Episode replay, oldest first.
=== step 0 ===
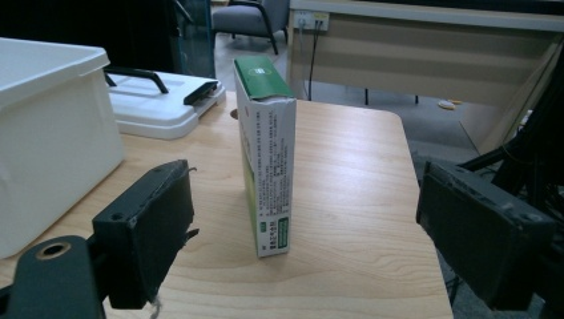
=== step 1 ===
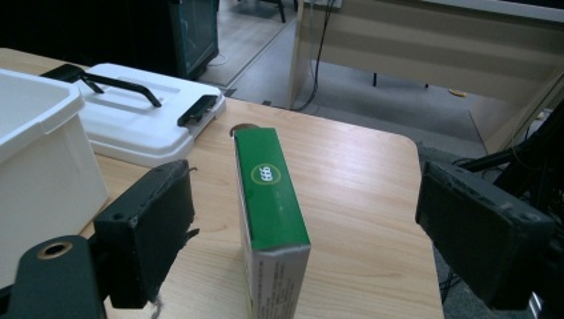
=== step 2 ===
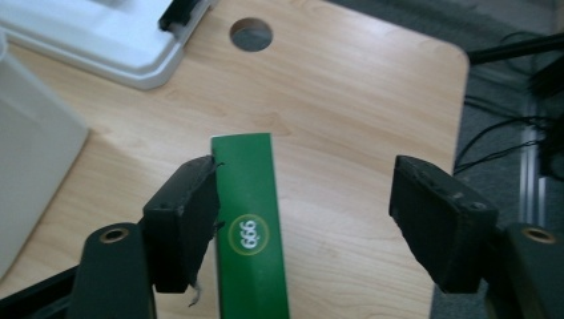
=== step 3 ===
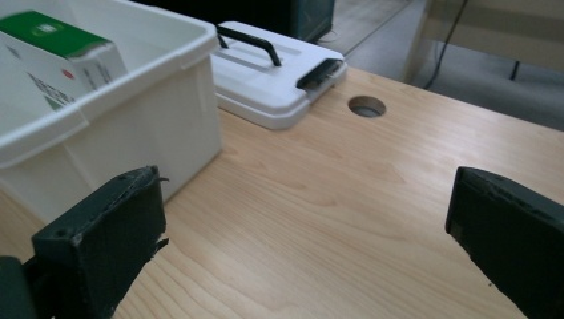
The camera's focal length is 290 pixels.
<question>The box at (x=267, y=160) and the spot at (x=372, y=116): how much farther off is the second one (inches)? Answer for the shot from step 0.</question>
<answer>11.6 in</answer>
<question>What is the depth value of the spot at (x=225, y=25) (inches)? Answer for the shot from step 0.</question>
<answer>122.4 in</answer>
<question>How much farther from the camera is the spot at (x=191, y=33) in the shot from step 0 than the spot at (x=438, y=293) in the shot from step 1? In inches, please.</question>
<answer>59.6 in</answer>
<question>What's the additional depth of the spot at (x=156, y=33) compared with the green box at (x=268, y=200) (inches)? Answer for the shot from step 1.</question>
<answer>49.3 in</answer>
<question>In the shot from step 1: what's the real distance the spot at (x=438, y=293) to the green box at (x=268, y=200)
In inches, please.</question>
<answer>8.3 in</answer>
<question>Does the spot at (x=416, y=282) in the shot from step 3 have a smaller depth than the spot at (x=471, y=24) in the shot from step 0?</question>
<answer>yes</answer>
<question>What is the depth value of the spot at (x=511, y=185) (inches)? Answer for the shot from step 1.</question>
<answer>45.4 in</answer>
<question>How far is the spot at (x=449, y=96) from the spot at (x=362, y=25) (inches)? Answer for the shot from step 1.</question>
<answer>42.4 in</answer>
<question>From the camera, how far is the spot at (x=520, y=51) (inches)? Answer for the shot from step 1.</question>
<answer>47.6 in</answer>
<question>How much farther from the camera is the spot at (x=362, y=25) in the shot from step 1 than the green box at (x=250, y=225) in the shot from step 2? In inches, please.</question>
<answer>47.4 in</answer>
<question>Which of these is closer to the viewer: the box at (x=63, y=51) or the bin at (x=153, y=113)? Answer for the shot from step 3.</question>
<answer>the box</answer>
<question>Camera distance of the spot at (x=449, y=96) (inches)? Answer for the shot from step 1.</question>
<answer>79.5 in</answer>
